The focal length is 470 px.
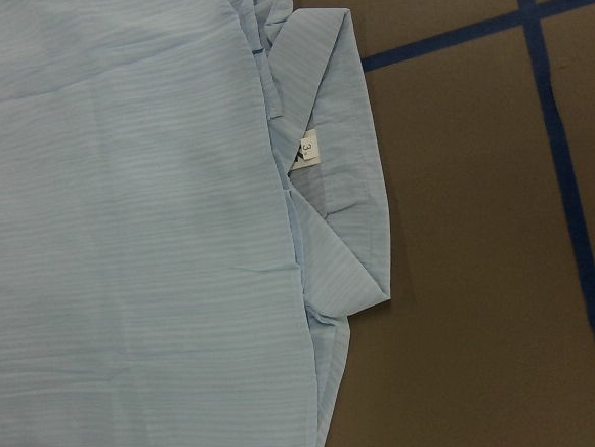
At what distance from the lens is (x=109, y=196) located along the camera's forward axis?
1.270 ft

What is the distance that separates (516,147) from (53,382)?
1.311 feet

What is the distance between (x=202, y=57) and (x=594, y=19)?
10.39 inches

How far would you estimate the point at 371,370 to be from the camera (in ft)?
1.059

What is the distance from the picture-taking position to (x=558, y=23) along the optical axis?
28.8 centimetres

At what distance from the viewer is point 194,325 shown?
363 millimetres

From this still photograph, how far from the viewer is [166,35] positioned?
37.4cm

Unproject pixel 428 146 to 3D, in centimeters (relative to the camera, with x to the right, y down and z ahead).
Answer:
(8.6, -5.1, 31.1)

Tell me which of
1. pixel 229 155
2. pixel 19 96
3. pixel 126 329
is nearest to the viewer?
pixel 229 155

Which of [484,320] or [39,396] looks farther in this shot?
[39,396]

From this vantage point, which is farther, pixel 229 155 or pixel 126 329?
pixel 126 329

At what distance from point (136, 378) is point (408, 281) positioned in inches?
8.87

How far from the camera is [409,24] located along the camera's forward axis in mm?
315

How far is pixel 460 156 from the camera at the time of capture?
12.00 inches

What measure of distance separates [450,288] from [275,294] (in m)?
0.119

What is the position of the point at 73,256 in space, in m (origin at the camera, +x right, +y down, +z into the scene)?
(-0.190, 0.028, 0.399)

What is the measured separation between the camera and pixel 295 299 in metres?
0.333

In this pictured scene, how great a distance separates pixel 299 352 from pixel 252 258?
0.245ft

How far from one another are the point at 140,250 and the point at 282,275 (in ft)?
0.399

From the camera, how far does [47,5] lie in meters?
0.414

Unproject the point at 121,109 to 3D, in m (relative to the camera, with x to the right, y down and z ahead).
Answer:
(-0.144, -0.093, 0.385)

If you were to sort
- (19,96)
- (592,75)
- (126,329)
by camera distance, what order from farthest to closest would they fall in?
(19,96)
(126,329)
(592,75)

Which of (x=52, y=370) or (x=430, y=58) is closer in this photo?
(x=430, y=58)
